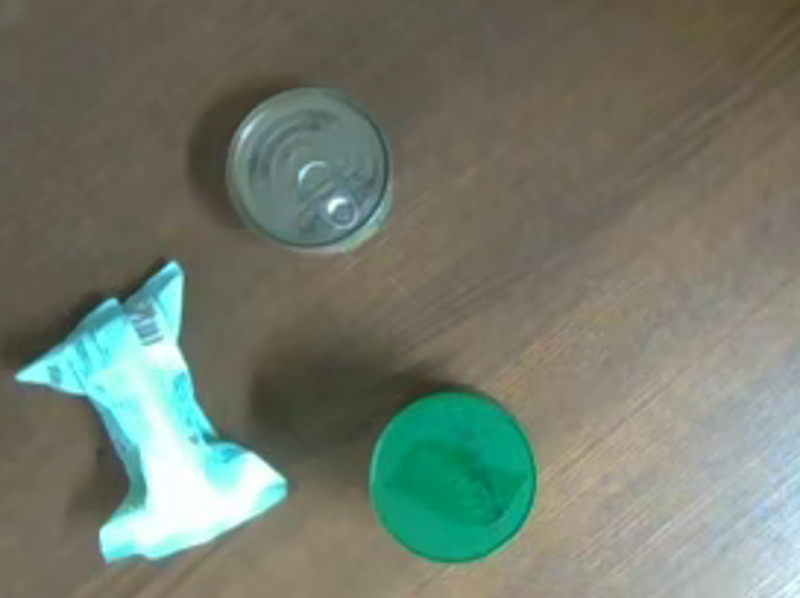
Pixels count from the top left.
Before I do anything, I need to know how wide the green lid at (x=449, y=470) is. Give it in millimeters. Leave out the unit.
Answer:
64
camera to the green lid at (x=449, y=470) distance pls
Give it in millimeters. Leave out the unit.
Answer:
371
